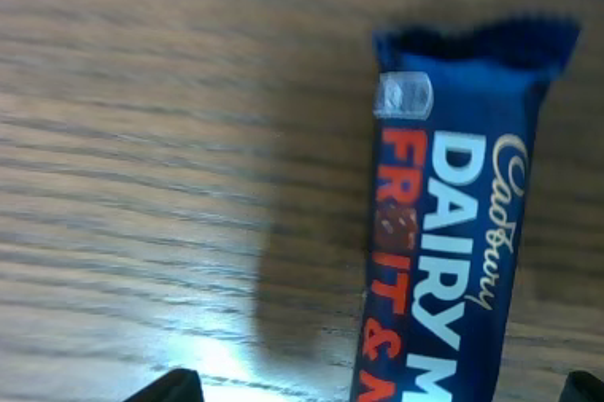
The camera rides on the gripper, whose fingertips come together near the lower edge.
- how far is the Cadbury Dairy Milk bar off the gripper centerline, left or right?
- 0.017 m to the right
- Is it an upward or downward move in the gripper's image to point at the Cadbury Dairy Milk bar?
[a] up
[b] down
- a
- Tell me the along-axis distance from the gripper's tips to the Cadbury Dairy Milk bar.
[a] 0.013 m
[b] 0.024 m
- b
